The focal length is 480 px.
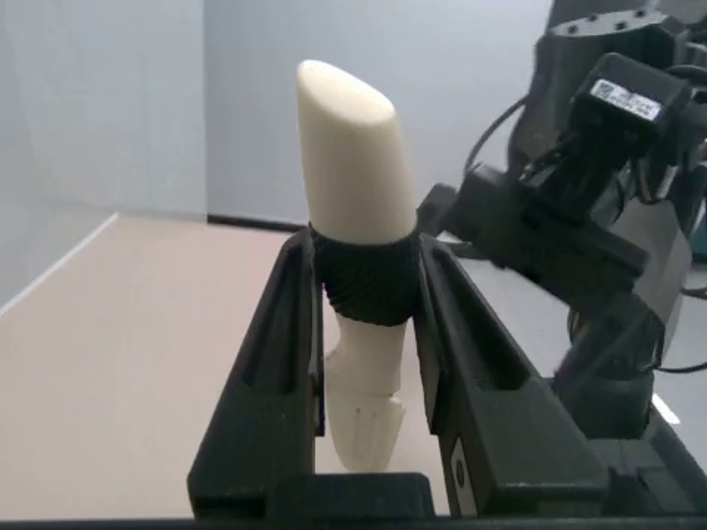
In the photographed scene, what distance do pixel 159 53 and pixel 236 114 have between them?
77.8cm

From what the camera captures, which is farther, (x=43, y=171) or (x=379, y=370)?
(x=43, y=171)

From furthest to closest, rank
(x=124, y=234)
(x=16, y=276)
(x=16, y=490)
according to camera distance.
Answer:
(x=124, y=234), (x=16, y=276), (x=16, y=490)

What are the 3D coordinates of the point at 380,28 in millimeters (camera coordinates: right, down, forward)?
(97, -856, 1739)

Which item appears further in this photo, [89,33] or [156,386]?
[89,33]

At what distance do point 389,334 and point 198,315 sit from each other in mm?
567

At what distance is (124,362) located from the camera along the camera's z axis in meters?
0.533

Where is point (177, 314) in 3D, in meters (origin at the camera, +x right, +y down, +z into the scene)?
(-0.237, 0.066, 0.631)

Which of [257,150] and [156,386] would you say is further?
[257,150]

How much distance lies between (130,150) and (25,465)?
2.245ft

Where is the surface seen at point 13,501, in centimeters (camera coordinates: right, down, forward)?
(-27.7, 19.3, 37.0)

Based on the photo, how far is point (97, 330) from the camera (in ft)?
1.895

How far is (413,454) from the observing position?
1.565ft

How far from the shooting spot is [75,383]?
19.48 inches

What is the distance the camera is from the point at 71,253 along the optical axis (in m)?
0.734

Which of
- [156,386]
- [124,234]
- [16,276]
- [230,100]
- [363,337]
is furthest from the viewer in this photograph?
[230,100]

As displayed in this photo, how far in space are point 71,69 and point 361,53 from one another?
51.18 inches

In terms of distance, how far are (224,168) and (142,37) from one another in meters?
0.942

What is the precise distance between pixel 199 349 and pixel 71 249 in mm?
347

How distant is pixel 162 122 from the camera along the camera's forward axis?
3.532 feet

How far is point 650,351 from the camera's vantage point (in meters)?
0.437

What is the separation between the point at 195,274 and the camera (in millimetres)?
730

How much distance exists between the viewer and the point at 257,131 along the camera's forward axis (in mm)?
1811
